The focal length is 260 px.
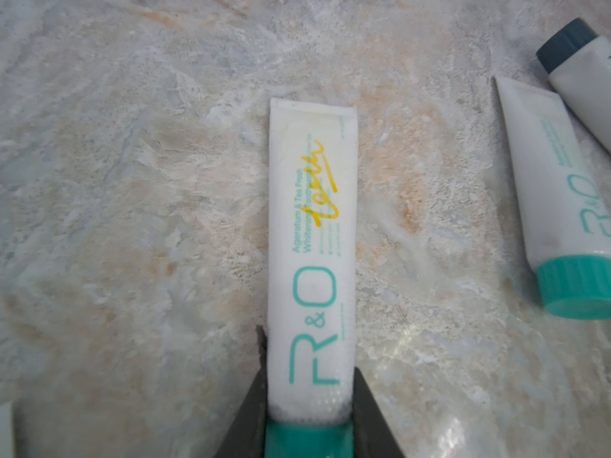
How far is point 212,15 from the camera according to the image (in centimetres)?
16.3

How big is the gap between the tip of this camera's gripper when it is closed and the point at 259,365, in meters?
0.021

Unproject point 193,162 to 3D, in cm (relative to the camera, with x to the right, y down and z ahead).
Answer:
(-5.5, -3.1, 12.7)

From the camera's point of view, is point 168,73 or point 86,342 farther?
point 168,73

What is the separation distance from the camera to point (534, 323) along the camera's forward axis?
12.3 cm

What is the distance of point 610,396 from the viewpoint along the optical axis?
11.6 cm

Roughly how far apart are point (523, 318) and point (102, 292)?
189mm

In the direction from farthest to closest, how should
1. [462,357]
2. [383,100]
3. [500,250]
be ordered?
[383,100]
[500,250]
[462,357]

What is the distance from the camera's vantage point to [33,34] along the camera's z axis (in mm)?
139

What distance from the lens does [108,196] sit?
11.5 centimetres

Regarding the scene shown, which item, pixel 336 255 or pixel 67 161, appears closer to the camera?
pixel 336 255

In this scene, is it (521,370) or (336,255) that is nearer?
(336,255)

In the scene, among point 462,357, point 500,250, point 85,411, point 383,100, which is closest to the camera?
point 85,411

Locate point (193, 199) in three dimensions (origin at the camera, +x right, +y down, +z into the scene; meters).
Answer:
(-0.052, -0.013, 0.120)

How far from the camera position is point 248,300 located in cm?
10.8

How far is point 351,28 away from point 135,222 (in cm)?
18.0

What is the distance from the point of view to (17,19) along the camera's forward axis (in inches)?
5.54

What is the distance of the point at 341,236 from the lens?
0.313ft

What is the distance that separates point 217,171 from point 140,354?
0.079m

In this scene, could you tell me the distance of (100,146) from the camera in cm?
12.3

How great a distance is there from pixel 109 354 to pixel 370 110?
0.552 feet

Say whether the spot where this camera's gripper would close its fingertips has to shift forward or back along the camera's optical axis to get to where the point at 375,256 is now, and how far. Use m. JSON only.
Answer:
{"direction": "forward", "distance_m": 0.028}

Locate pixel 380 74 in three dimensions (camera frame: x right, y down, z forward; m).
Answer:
(0.050, -0.095, 0.168)

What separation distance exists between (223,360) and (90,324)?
0.168ft

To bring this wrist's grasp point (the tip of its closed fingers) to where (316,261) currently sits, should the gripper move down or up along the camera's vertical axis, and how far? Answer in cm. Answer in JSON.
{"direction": "up", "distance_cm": 4.0}

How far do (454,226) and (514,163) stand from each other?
0.196 feet

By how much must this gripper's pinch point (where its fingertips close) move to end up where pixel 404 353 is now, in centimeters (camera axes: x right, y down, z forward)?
(4.1, 0.0, 1.5)
